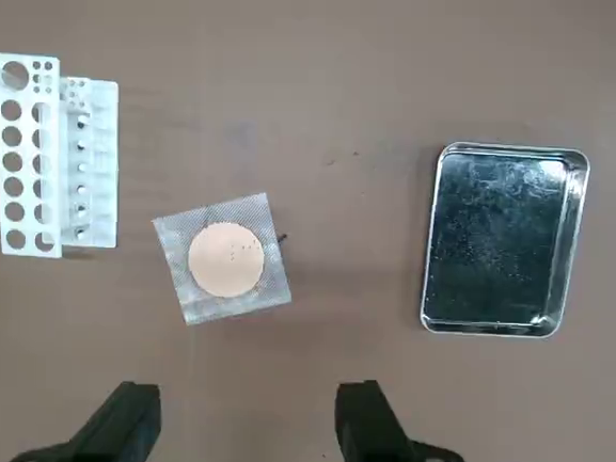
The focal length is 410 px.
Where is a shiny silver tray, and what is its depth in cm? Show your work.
Position in the image: (507, 202)
Opposite edges: (494, 333), (515, 146)
Apparent size = √((515 - 494)² + (333 - 146)²) = 188 px
Real size ≈ 26.3 cm
Depth = focal length × real size / apparent size = 410 × 26.3 / 188 = 57.4 cm
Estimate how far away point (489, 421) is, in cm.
62.9
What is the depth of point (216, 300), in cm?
46.2
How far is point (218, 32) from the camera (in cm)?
52.9
